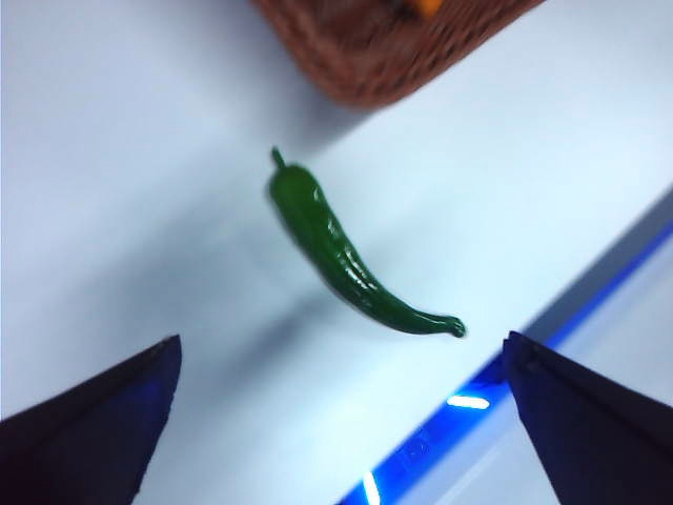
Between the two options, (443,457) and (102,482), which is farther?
(443,457)

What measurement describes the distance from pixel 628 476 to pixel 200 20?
366mm

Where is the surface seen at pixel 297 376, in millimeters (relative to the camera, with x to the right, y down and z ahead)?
(-30, 79, 306)

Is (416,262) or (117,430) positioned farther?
(416,262)

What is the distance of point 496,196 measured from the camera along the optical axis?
34.4cm

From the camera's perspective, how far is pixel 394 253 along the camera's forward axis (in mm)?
328

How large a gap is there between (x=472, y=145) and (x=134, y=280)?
24.9 cm

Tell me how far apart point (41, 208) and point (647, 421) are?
333 mm

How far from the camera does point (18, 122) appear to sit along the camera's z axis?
0.309 m

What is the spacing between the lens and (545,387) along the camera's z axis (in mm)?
95

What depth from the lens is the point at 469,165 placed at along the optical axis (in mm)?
345

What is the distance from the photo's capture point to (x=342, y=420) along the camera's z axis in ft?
1.000

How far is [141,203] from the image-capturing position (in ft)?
1.019

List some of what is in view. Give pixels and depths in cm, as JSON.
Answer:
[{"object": "green chili pepper", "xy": [347, 257], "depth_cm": 29.6}]

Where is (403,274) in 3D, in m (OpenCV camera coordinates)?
(0.040, 0.014, 0.326)

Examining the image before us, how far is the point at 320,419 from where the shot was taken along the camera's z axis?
11.92 inches

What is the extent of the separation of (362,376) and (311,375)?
3.3 cm

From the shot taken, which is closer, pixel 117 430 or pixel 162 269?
pixel 117 430
